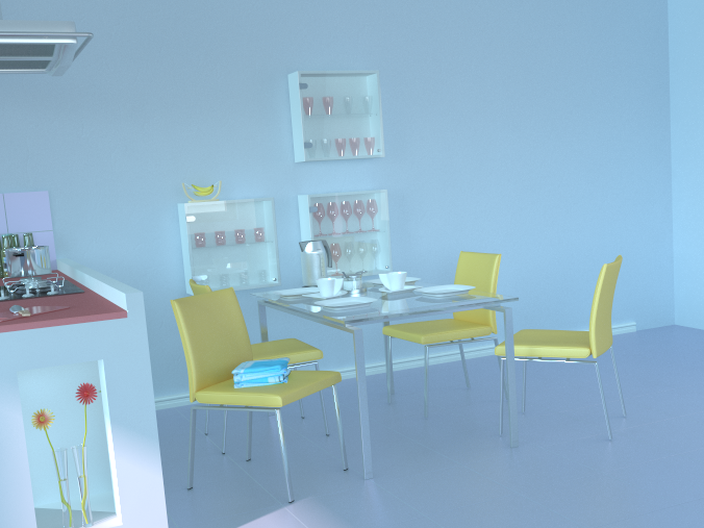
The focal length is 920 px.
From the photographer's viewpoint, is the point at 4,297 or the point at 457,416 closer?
the point at 4,297

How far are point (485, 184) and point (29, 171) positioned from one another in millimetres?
2457

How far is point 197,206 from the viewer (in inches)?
180

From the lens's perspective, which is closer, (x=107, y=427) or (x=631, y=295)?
(x=107, y=427)

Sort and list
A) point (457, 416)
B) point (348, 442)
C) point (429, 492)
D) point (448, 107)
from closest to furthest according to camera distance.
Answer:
point (429, 492) → point (348, 442) → point (457, 416) → point (448, 107)

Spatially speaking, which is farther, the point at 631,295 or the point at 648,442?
the point at 631,295

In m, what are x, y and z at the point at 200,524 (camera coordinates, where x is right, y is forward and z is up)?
(-0.49, 3.02, -0.85)

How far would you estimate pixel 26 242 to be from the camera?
13.8ft

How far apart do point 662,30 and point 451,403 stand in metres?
2.99

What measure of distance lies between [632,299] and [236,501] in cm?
348

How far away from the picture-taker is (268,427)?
4180 mm

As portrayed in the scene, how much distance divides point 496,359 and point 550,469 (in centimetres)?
204

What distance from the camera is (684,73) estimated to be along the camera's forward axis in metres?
5.71

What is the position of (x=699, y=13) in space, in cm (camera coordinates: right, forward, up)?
(210, 554, 152)

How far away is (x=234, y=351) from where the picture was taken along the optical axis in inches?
139

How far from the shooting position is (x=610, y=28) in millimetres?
5654

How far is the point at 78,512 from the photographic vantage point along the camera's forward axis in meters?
2.85

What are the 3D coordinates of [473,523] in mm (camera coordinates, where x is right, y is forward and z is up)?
(376, 2816, -806)

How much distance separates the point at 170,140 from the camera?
15.3ft

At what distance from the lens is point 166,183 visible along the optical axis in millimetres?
4672

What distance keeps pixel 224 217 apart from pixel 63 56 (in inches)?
58.3

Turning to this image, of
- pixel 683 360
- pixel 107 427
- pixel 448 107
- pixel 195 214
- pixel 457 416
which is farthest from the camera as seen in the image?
pixel 448 107

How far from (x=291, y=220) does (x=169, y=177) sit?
0.66 metres
